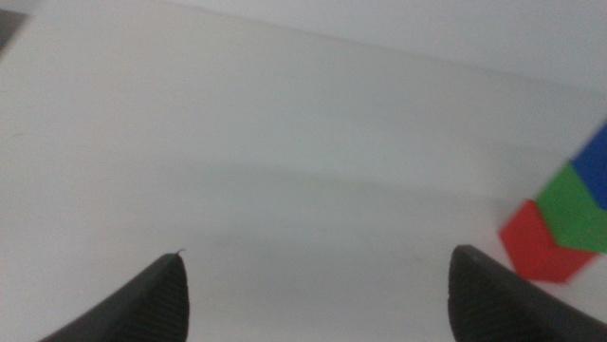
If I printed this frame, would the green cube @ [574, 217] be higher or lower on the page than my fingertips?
higher
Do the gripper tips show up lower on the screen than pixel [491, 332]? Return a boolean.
false
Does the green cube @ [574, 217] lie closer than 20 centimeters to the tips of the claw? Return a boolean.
false
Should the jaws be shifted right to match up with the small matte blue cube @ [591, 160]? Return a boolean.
true
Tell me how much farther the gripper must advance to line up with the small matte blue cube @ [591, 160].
roughly 19.3 centimeters
